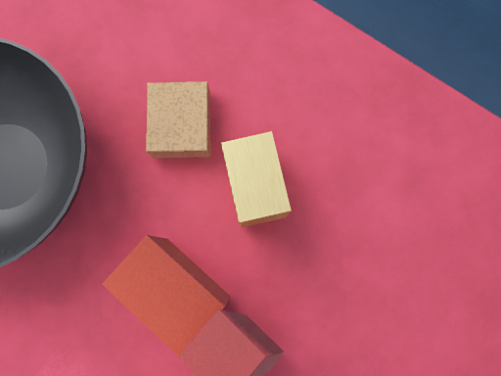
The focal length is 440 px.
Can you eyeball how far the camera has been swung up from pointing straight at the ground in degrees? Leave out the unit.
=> 9
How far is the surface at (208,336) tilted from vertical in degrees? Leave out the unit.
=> 75
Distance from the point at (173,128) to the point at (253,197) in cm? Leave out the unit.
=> 10.4
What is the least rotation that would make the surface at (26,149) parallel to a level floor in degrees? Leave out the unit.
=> 0
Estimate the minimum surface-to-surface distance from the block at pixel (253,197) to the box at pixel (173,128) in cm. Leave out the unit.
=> 1.5
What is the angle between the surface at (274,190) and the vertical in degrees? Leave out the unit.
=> 90
